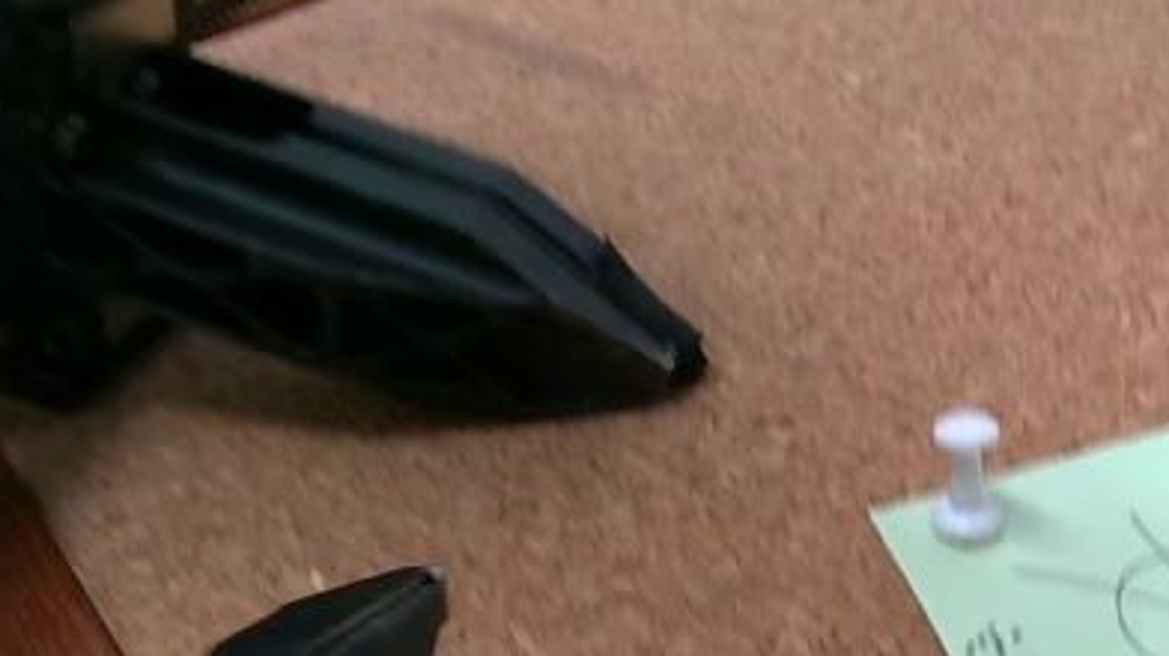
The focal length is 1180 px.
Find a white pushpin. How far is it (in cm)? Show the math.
Location: (964, 433)
Edge pixels: (967, 410), (967, 544)
Size in the image = 544 - 410 = 134 px
True size: about 1.5 cm
Depth = focal length * true size / size in the image = 1180 * 1.5 / 134 = 13.2 cm
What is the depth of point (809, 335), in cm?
15.8
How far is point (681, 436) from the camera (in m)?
0.145
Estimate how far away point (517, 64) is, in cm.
23.1
